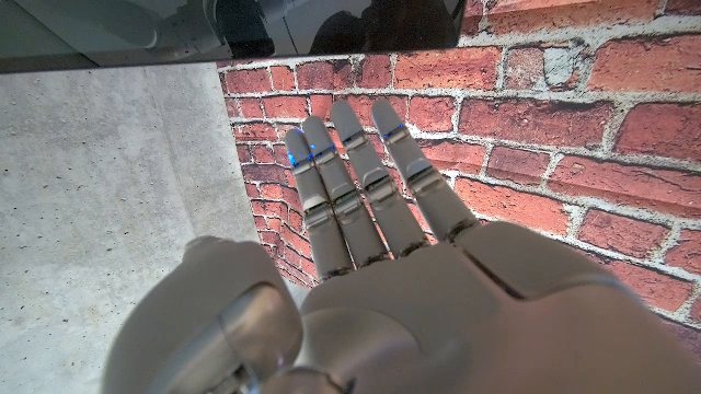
the spot at 318,65 camera distance	58.4 centimeters
farther item, the spot at 513,215 vs the spot at 85,300	the spot at 85,300
range to the spot at 440,122	46.1 centimeters
the spot at 260,211 distance to camera	97.4 centimeters
